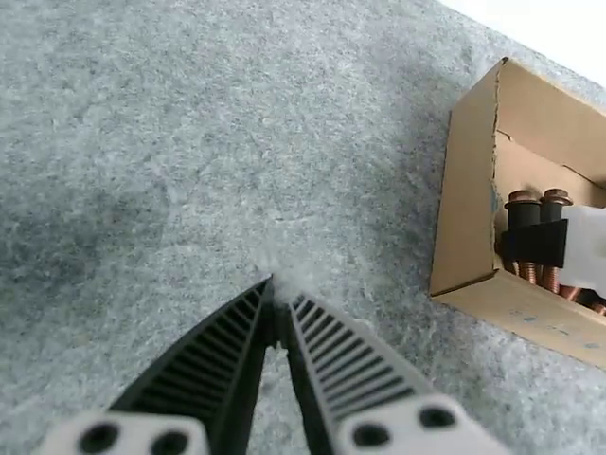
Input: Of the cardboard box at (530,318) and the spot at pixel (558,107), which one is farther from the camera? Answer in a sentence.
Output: Depth comparison of the spot at pixel (558,107) and the cardboard box at (530,318): the farther is the spot at pixel (558,107).
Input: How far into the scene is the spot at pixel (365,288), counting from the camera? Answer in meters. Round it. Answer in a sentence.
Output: Relative to the camera, the spot at pixel (365,288) sits at a depth of 0.23 m.
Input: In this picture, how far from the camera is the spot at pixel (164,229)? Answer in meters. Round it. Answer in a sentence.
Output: The depth at the spot at pixel (164,229) is 0.20 m.
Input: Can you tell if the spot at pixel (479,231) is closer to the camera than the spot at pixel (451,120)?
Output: yes
